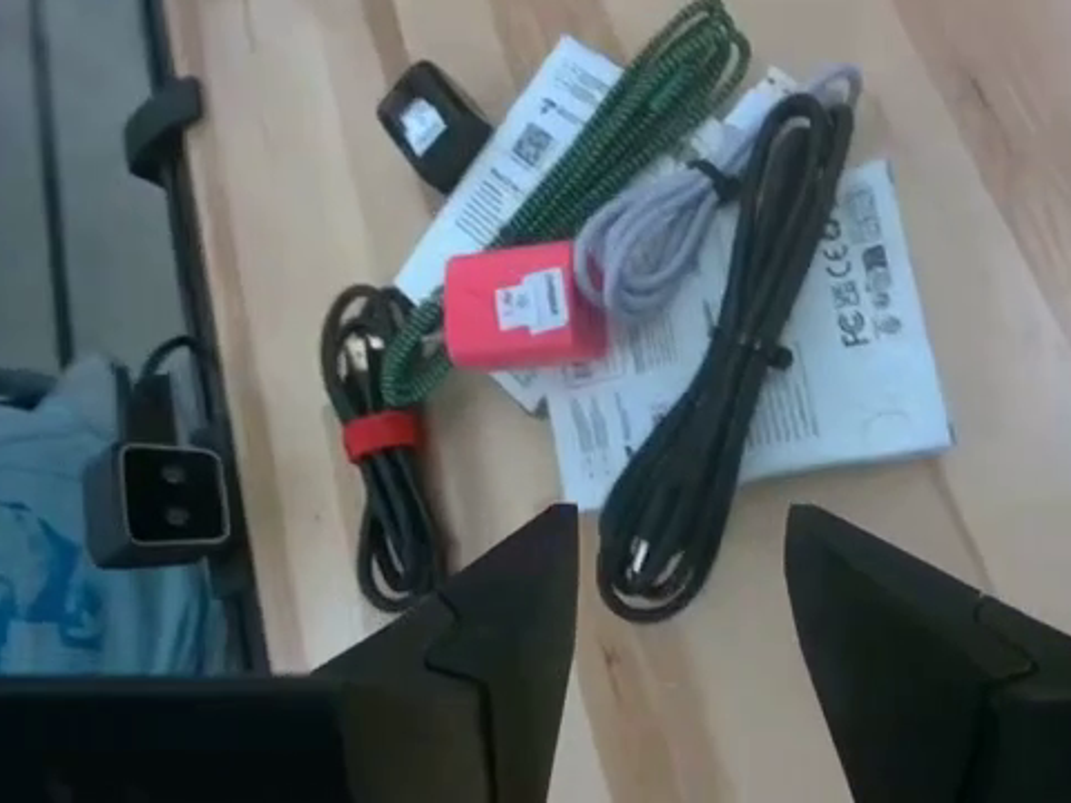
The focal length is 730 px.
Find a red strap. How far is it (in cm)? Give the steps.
Position in the image: (387, 431)
Opposite edges: (344, 443), (417, 423)
Span in pixels = sqrt((417 - 344)^2 + (443 - 423)^2) = 76 px
Physical span ≈ 2.7 cm
Distance from the camera = focal length * physical span / span in pixels = 730 * 2.7 / 76 = 25.9 cm
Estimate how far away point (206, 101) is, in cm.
37.6
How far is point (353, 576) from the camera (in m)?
0.291
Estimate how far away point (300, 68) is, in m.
0.348
